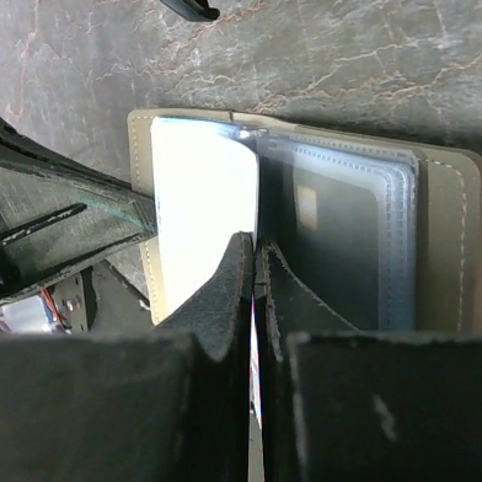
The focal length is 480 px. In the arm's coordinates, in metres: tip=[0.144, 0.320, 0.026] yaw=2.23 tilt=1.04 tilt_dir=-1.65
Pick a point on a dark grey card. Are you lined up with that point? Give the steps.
Dark grey card: pixel (338, 235)
Going straight down, the gripper lands at: (282, 236)
Offset right in the image ≈ 0.026 m
Offset up in the image ≈ 0.009 m
Image right, in the arm's axes = (cos(yaw), sin(yaw)) = (cos(2.23), sin(2.23)) = (-0.612, 0.790)
Image up, in the arm's axes = (-sin(yaw), cos(yaw)) = (-0.790, -0.612)
Move = offset right × image right + offset up × image up = 0.026 × (-0.612, 0.790) + 0.009 × (-0.790, -0.612) = (-0.023, 0.015) m
Goal = tip + move = (0.144, 0.320) + (-0.023, 0.015) = (0.121, 0.335) m
Distance to move = √((-0.023)² + 0.015²) = 0.027 m
Lined up (within 0.02 m)? 0.027 ≥ 0.02, so no
